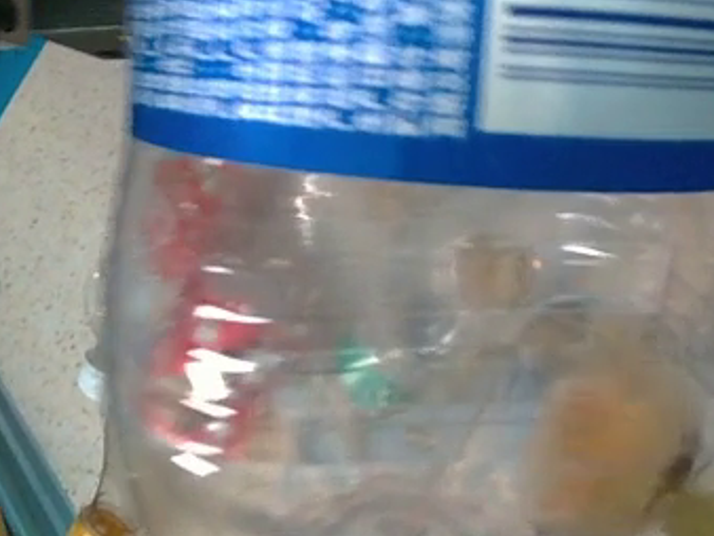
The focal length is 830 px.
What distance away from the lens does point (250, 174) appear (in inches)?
2.34

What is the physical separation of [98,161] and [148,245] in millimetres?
481

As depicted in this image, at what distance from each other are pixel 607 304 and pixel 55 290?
1.639 ft

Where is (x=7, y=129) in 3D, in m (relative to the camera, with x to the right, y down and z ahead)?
(-0.253, -0.100, 0.583)

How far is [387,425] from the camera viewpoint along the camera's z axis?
64 millimetres

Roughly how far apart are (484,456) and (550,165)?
2.4cm

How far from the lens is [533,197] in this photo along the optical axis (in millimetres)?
56

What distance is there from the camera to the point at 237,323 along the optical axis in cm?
6.4

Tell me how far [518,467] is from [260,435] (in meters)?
0.020

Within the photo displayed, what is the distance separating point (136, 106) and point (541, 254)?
35 millimetres

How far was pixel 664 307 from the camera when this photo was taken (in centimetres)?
6.4

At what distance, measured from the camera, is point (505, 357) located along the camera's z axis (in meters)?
0.062

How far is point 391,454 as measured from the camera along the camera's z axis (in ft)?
0.212

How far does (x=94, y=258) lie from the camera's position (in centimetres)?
50.3

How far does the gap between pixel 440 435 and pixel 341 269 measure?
1.5cm

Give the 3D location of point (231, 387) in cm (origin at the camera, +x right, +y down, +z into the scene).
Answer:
(-1.0, 0.9, 6.6)

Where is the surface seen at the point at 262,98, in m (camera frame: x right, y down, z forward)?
(-0.006, -0.011, 0.055)

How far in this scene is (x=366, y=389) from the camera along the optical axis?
63mm
